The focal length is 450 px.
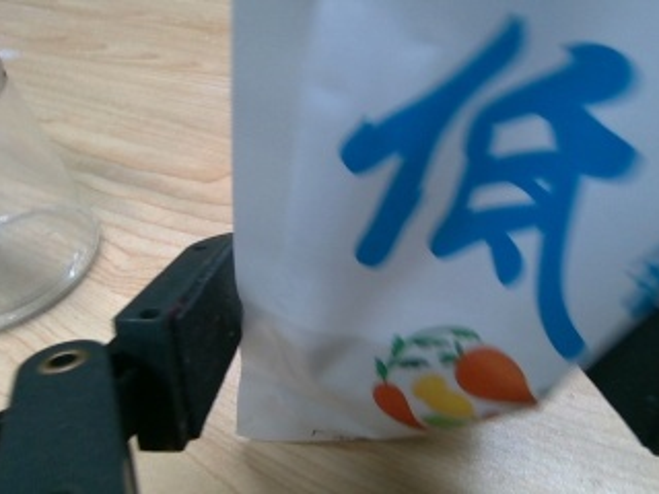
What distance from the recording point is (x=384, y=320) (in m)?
0.071

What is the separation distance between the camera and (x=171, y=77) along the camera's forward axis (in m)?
0.312

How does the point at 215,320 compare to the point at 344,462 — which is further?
the point at 344,462

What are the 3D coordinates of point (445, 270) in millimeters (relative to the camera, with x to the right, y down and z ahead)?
(17, 3, 63)

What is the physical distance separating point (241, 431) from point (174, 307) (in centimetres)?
8.0

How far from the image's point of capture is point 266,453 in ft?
0.454

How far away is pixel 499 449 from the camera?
133 millimetres

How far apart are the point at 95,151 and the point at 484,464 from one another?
0.247m

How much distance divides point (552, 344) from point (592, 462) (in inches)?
3.65

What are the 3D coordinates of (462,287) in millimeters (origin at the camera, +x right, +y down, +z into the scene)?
(19, 6, 63)

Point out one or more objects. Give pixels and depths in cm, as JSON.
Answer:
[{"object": "pouch", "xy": [460, 206], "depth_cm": 5.7}]

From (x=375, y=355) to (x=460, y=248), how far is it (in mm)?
26

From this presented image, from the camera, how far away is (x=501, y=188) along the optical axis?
0.054m

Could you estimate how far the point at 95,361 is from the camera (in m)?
0.065

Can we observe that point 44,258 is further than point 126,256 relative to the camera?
No

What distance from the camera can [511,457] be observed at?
131mm

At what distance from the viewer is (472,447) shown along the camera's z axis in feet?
0.440
